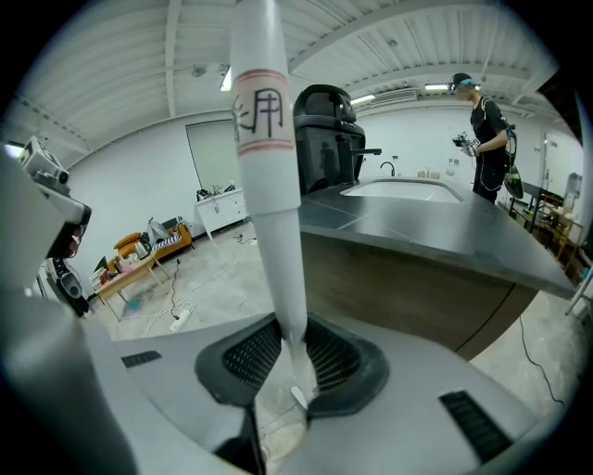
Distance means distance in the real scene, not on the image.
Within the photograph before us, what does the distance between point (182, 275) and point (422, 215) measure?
2268 millimetres

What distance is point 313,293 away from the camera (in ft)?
1.003

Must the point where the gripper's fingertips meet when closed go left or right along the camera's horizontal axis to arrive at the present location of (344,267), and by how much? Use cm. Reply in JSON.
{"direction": "right", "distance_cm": 8.1}

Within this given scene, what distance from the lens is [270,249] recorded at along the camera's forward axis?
6.7 cm

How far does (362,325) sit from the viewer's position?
0.236 meters

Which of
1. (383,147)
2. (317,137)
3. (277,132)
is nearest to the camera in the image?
(277,132)

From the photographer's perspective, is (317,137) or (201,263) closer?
(317,137)

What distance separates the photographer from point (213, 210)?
247.6 centimetres

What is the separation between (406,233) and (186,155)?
3.548 m

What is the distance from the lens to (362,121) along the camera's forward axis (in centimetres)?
326.4

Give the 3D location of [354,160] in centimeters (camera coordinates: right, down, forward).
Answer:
(30.8, -43.8, 65.2)

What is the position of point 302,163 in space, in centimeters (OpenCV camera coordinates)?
(2.1, -27.3, 45.0)

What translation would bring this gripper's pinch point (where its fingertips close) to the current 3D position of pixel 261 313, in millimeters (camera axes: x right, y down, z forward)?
(-247, 465, 841)

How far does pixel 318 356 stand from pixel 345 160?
52.3 centimetres

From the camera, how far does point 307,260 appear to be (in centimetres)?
26.5

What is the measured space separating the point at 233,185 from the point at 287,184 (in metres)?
3.423

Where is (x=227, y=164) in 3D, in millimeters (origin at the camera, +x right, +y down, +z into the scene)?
(-1582, -1781, 2788)

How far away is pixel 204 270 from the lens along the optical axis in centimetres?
159.4

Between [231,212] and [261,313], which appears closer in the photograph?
[261,313]

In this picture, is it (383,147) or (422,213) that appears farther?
(383,147)

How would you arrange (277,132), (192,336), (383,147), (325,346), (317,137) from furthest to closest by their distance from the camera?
1. (383,147)
2. (192,336)
3. (317,137)
4. (325,346)
5. (277,132)

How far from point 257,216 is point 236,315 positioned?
1140mm

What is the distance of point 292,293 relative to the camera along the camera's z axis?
0.253 ft

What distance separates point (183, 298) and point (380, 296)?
1694 mm

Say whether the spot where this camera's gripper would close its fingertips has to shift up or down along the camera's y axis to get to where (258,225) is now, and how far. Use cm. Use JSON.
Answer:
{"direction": "up", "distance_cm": 6.1}

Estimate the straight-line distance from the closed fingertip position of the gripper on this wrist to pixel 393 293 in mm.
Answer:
154

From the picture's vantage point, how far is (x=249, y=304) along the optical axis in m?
1.033
